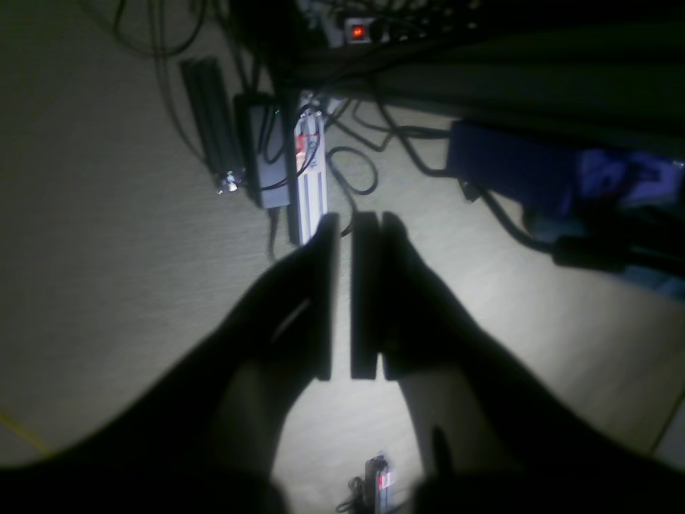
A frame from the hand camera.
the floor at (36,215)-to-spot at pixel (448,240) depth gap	0.36 metres
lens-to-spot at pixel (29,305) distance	0.77 metres
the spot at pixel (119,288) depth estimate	0.82 metres
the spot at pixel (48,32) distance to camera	0.64 metres
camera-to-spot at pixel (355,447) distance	1.24 metres
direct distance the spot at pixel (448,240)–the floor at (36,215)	0.93 metres
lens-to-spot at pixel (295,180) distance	0.78 metres
